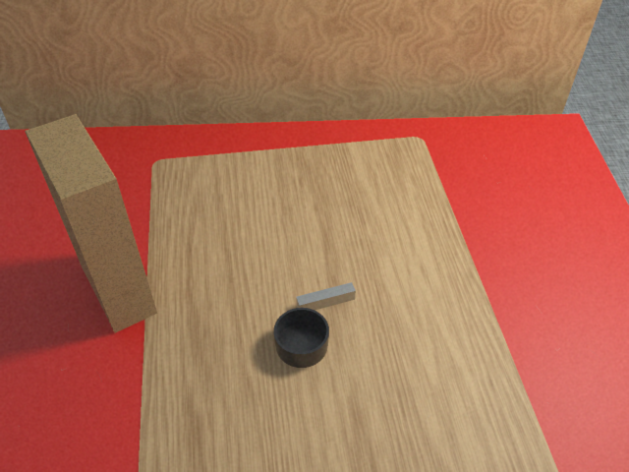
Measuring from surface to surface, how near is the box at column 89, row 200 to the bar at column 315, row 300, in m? 0.173
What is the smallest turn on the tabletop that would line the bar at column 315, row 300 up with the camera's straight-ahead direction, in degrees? 72
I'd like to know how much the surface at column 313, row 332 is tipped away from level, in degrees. 1
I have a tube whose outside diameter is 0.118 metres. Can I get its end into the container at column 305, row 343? Nope
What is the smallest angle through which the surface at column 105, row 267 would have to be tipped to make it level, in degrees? 90
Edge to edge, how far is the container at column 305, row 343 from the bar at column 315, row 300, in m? 0.013
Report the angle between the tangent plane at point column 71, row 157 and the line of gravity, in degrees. 90
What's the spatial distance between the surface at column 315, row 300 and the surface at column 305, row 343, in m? 0.057
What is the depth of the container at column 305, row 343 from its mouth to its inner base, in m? 0.026
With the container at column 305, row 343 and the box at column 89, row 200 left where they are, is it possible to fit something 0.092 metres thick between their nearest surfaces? Yep
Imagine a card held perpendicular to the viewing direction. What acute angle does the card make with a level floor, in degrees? 42
